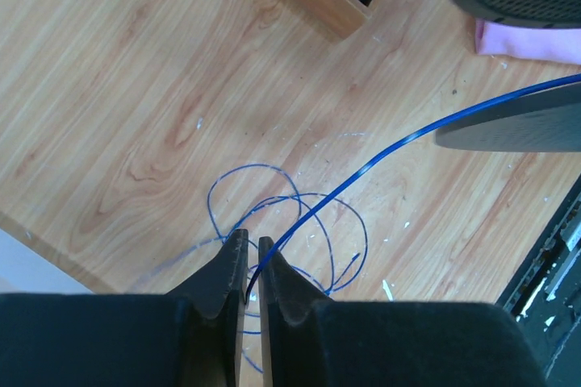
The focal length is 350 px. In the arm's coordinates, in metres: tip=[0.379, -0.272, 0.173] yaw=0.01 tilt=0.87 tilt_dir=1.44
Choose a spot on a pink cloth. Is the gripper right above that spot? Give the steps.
Pink cloth: at (526, 43)
Going straight down, the gripper lands at: (224, 215)
Offset right in the image ≈ 0.280 m
Offset up in the image ≈ 0.166 m
Image right, in the arm's axes = (cos(yaw), sin(yaw)) = (cos(0.01), sin(0.01)) = (1.000, 0.010)
Image up, in the arm's axes = (-sin(yaw), cos(yaw)) = (-0.010, 1.000)
Move = offset right · image right + offset up · image up = 0.280 · (1.000, 0.010) + 0.166 · (-0.010, 1.000) = (0.278, 0.169) m
Target = tip + move = (0.379, -0.272) + (0.278, 0.169) = (0.657, -0.103) m
Distance to move = √(0.278² + 0.169²) = 0.325 m
Lined up (within 0.02 m)? 0.325 ≥ 0.02, so no
